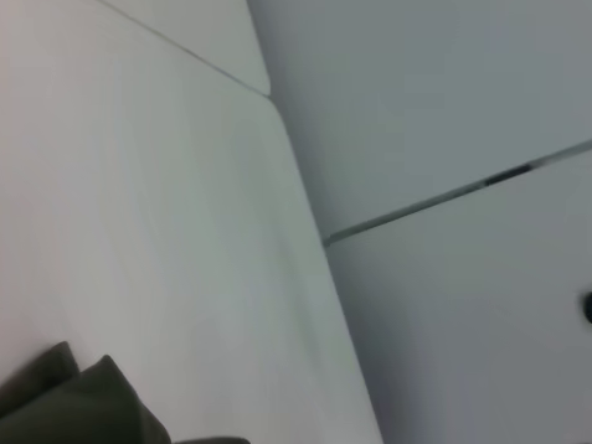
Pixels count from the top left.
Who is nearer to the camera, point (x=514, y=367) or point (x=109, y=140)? point (x=109, y=140)
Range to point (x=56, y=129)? 37.3 centimetres
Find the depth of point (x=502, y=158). 67.2 centimetres
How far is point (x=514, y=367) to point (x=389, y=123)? 24.9 centimetres
